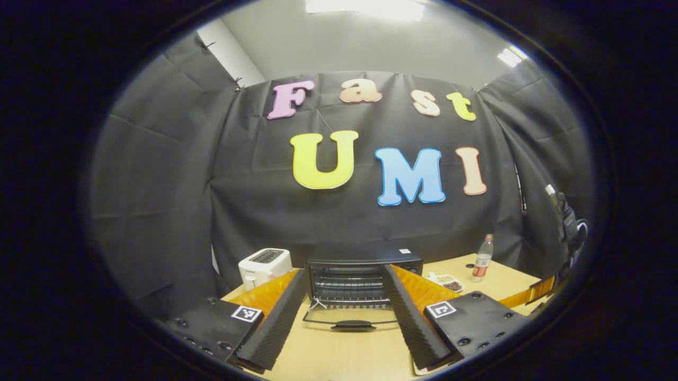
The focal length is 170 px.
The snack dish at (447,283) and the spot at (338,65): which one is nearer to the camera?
snack dish at (447,283)
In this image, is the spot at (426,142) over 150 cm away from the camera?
no
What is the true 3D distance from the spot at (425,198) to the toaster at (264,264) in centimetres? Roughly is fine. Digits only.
78
